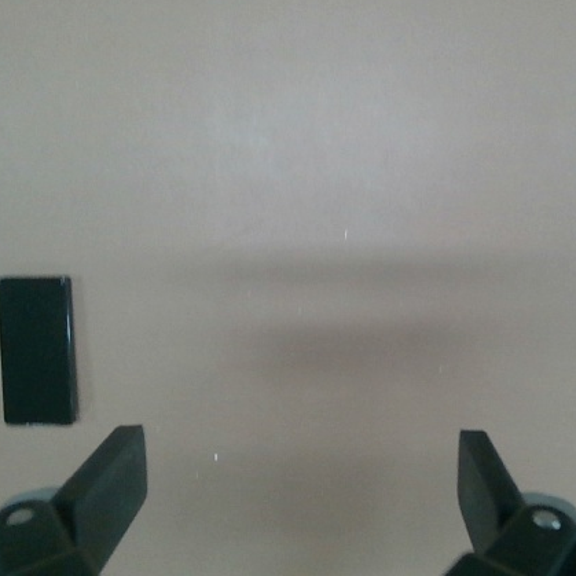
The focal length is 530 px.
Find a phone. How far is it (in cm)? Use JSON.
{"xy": [36, 351], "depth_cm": 54.7}
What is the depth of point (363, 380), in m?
0.567
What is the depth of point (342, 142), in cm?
54.4
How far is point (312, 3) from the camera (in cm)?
53.1
